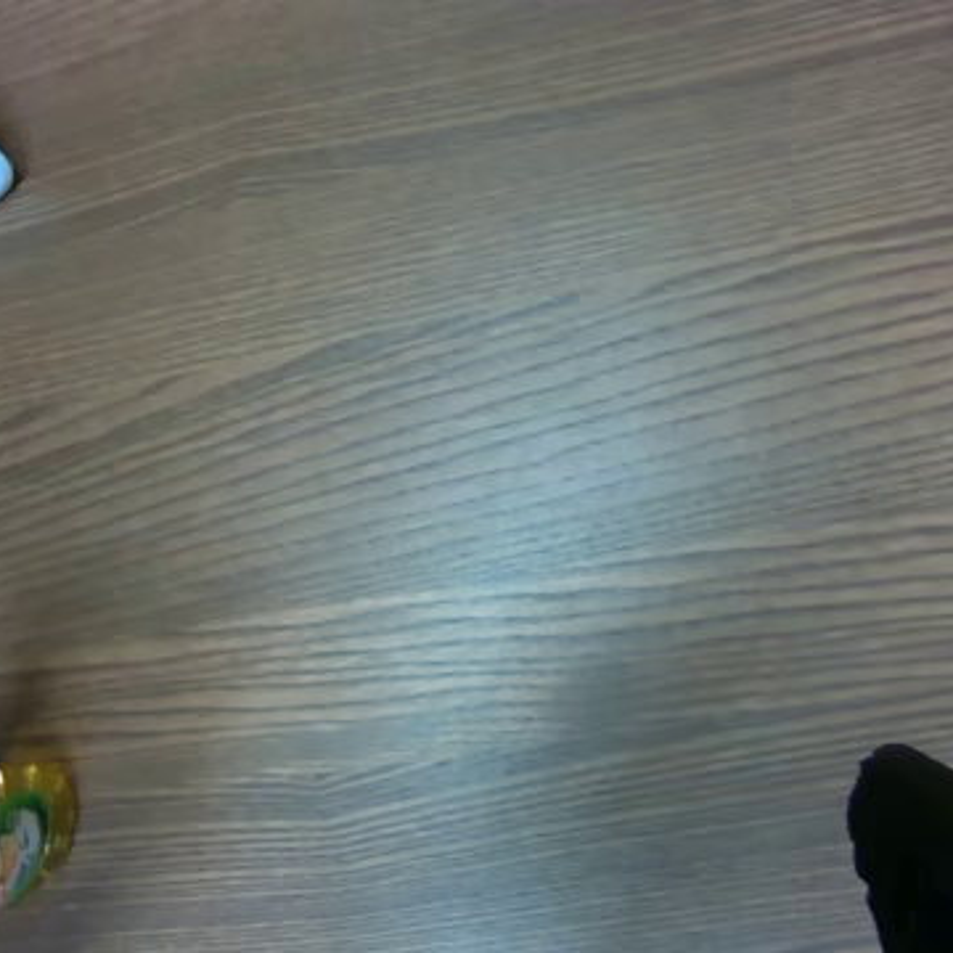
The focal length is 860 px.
> Depth reading at the small bottle at pixel (33, 782)?
It's about 37.9 cm away.
> The small bottle at pixel (33, 782) left of the gripper?
yes
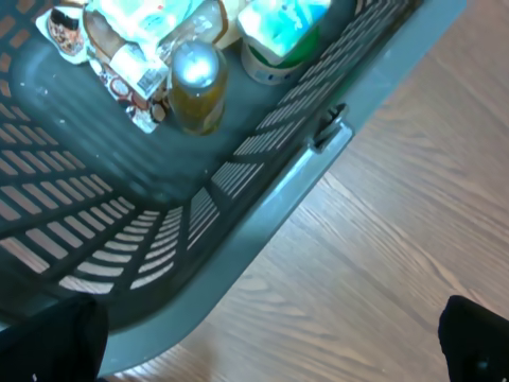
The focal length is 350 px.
> Depth reading at the small bottle at pixel (197, 80)?
It's about 22.6 cm away.
> The small bottle at pixel (197, 80) left of the gripper?
yes
